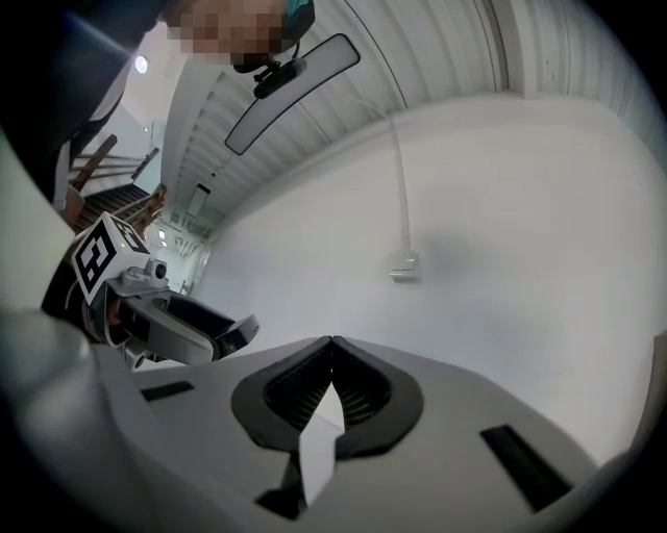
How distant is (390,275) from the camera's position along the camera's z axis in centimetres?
47.6

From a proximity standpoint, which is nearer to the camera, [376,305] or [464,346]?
[464,346]

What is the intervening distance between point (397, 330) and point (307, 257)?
1.733 ft

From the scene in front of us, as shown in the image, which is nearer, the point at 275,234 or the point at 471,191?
the point at 471,191

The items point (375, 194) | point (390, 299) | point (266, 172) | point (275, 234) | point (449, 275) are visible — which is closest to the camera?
point (449, 275)

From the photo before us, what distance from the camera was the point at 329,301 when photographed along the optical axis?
0.613 m

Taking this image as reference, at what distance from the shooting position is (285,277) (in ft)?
2.741

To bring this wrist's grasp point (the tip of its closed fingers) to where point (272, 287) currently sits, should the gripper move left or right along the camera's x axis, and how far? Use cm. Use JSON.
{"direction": "left", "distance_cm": 34.0}

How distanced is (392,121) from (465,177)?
77.1 centimetres

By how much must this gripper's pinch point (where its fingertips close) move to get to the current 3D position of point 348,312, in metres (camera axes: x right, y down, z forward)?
(0.064, 0.127, 0.441)

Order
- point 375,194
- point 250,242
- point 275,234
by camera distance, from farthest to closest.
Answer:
1. point 250,242
2. point 275,234
3. point 375,194

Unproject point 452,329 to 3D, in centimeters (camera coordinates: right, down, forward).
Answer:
(32.2, 18.1, 34.6)

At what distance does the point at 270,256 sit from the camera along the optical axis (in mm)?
1015

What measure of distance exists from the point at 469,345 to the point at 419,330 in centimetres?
14.2

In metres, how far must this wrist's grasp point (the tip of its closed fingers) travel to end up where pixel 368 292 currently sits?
0.449

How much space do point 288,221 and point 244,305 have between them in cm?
66.8

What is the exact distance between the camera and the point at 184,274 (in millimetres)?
3013

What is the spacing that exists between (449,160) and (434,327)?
66.5 centimetres

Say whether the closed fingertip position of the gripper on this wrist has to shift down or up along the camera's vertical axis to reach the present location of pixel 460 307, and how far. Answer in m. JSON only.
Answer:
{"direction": "down", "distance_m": 0.071}

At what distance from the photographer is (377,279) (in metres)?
0.531

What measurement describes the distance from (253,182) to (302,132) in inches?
41.93

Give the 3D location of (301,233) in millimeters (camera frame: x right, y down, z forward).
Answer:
(-179, -165, 893)

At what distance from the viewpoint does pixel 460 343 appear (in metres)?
0.322

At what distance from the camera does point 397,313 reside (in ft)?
1.477

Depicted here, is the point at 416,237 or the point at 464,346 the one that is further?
the point at 416,237

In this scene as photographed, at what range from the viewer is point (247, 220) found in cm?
165.8

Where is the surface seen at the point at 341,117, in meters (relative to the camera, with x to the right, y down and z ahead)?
(0.070, -1.177, 1.012)
